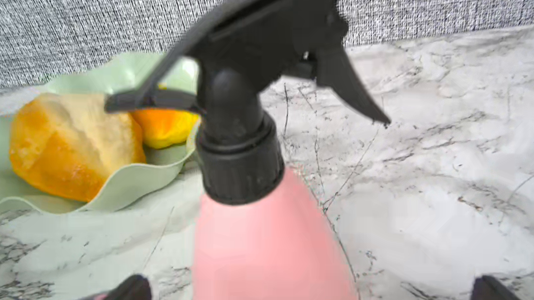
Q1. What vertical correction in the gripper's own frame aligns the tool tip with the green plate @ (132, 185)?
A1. 8.2cm down

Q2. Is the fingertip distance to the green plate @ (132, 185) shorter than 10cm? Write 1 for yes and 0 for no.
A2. 0

